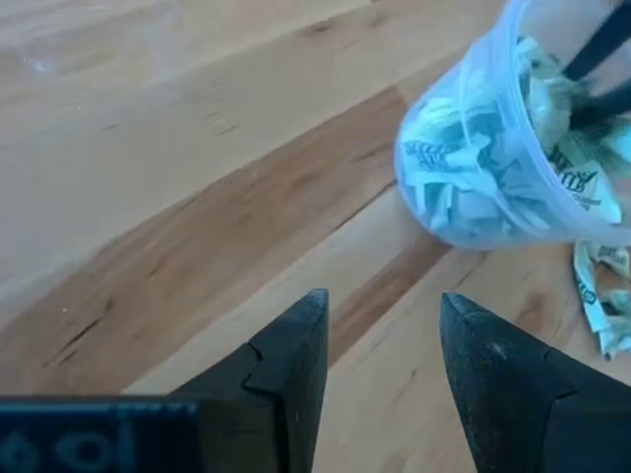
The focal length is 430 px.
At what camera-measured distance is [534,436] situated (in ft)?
0.21

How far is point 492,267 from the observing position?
0.23 meters

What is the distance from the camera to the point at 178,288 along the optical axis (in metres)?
0.16

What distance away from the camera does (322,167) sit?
0.642 feet

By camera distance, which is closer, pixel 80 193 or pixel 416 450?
pixel 80 193

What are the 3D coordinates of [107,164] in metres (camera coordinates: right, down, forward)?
(-0.073, -0.025, 0.157)

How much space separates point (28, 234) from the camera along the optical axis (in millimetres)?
143

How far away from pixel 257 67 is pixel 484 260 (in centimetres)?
15.2

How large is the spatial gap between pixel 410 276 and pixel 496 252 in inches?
2.49

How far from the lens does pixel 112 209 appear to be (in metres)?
0.15

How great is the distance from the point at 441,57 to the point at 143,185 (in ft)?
0.61

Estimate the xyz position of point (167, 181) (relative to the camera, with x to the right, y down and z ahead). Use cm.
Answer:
(-5.5, -2.0, 16.5)

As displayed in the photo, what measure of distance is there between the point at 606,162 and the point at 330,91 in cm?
12.5

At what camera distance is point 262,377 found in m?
0.07

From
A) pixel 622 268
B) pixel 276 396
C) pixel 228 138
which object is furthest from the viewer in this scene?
pixel 622 268

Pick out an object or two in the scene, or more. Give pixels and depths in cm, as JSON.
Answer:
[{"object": "cup", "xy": [521, 145], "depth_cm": 13.3}]

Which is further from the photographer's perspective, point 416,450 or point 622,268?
point 622,268

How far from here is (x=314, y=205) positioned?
0.19m
